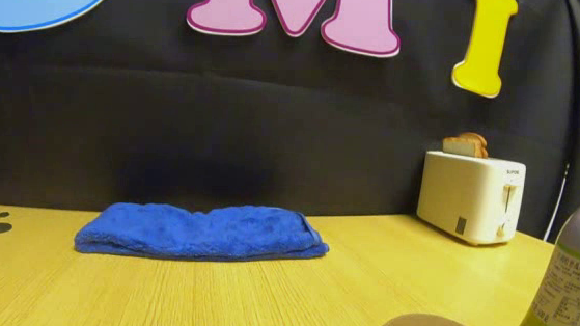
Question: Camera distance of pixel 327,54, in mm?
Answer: Roughly 532mm.

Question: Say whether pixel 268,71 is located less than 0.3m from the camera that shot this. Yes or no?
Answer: no

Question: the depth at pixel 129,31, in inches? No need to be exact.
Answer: 17in or so.

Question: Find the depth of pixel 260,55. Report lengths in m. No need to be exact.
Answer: I'd say 0.50m.

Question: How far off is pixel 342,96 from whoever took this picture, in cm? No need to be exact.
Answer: 56cm.

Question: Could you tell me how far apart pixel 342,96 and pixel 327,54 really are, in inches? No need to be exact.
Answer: About 3in.

